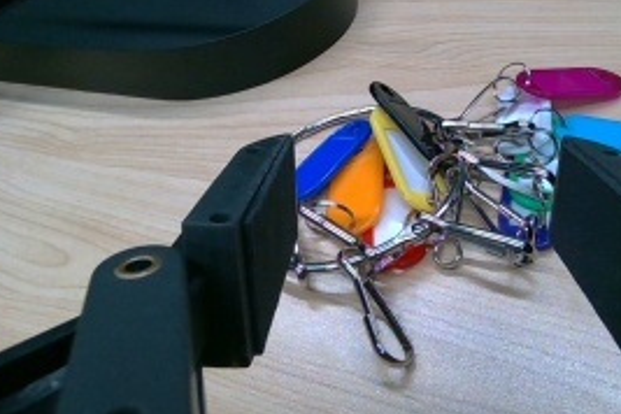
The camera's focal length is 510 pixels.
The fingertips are 5.5 cm off the table.
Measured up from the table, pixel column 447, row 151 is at 1.5 cm.
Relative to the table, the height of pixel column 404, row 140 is 1.7 cm.
